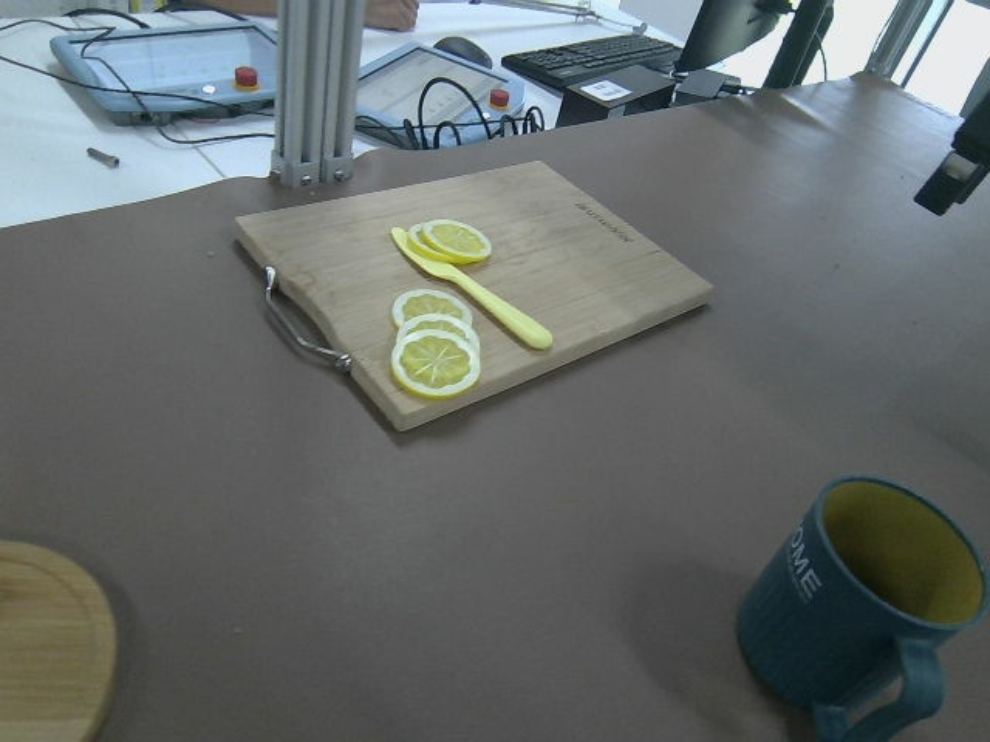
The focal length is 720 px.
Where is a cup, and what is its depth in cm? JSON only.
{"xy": [809, 625], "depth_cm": 33.5}
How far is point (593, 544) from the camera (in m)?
0.415
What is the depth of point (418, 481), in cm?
42.3
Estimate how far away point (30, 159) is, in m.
0.771
